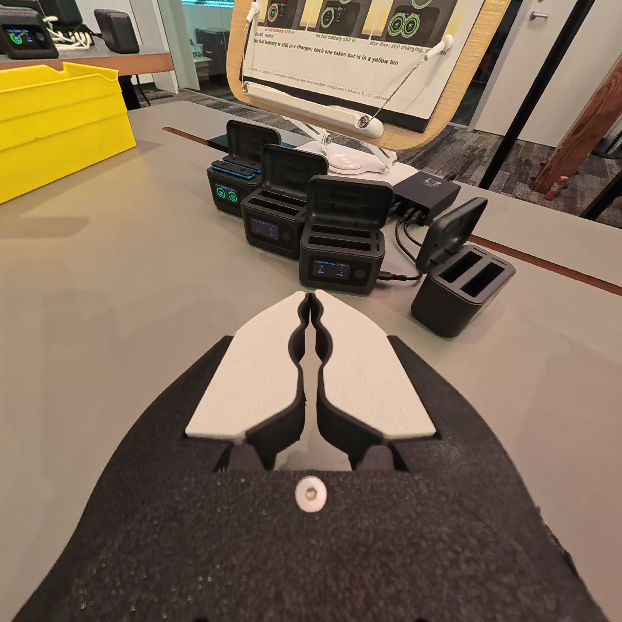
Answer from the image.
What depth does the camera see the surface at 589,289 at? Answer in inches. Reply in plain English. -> The surface at 589,289 sits about 11.2 inches away.
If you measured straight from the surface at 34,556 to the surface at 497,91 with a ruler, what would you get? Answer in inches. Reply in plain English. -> approx 165.3 inches
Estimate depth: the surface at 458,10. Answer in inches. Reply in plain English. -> Depth: 9.1 inches.
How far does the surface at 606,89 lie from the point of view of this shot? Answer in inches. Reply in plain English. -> About 61.8 inches from the camera.
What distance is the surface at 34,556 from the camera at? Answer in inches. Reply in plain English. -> 5.1 inches.
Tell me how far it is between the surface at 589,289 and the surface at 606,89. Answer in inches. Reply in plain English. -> Close to 92.6 inches.
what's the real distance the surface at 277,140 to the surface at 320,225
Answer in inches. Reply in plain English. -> About 5.5 inches, straight-line.
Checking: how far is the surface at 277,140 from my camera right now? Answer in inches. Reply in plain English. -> The surface at 277,140 sits about 12.0 inches away.
